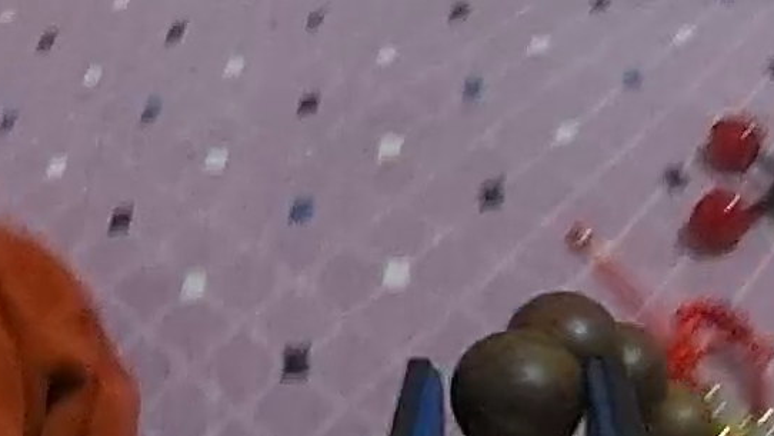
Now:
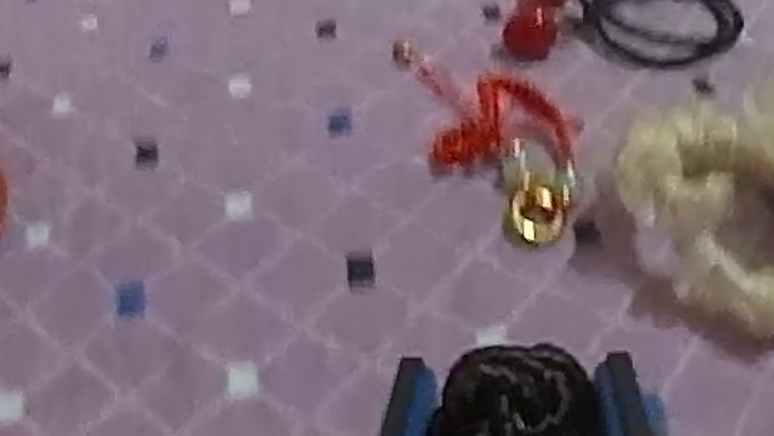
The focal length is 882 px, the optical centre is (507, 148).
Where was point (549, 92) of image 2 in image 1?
[741, 303]
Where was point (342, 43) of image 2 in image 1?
[509, 216]
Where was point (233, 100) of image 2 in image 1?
[390, 294]
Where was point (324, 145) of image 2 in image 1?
hidden
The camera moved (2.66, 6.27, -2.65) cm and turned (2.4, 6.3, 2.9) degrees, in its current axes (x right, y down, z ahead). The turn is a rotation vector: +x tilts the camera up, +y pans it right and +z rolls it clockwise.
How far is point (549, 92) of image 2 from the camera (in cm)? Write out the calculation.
In image 1: (741, 303)
Lens distortion: too large to triangulate
Depth ≈ 25.7 cm
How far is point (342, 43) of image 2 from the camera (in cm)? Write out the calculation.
In image 1: (509, 216)
Lens distortion: small
Without the rotation = (509, 216) rotated by (-2.4, -6.3, -2.9) degrees = (416, 256)
Shift in y = 256 − 43 = 213 px
Pixels from centre = 256 − 148 = 108 px
Depth = (focal length × move down − pixels from centre × move ahead) ÷ shift = (882 × 6.27 − 108 × (-2.65)) ÷ 213 = (5530.14 − (-286.2)) ÷ 213 = 5816.34 ÷ 213 = 27.3 cm
